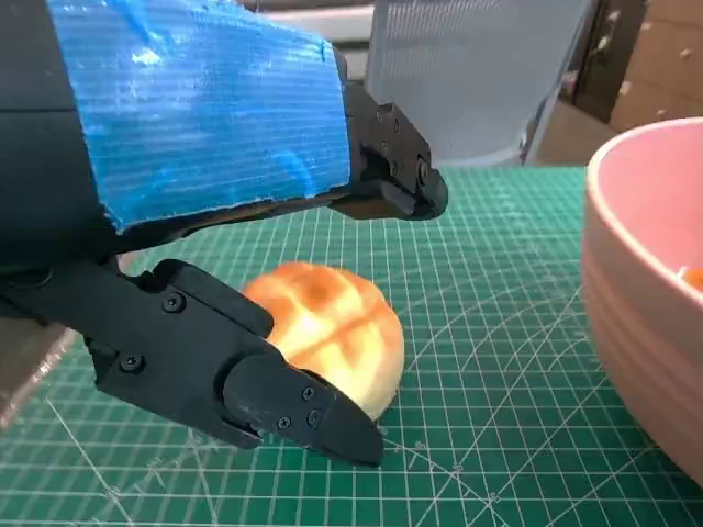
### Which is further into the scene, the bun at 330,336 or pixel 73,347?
pixel 73,347

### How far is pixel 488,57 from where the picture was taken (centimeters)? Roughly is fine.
78

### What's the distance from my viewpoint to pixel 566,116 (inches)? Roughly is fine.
95

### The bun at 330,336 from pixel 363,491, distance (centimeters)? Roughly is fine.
6

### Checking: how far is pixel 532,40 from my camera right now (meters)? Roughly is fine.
0.78

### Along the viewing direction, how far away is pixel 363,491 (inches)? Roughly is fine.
6

